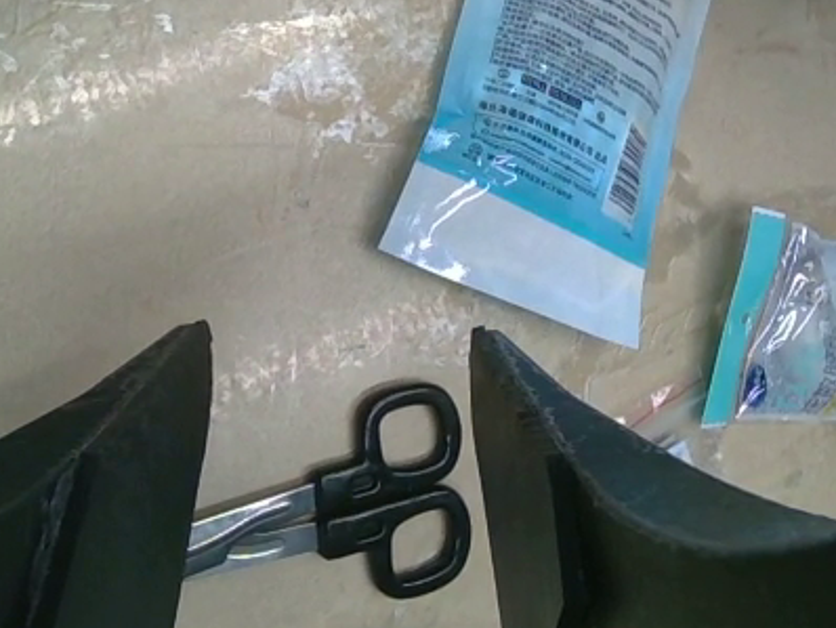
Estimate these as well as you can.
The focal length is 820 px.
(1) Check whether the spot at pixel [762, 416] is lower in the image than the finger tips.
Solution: Yes
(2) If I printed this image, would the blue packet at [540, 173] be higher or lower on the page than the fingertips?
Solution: Higher
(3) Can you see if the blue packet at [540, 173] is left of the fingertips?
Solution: No
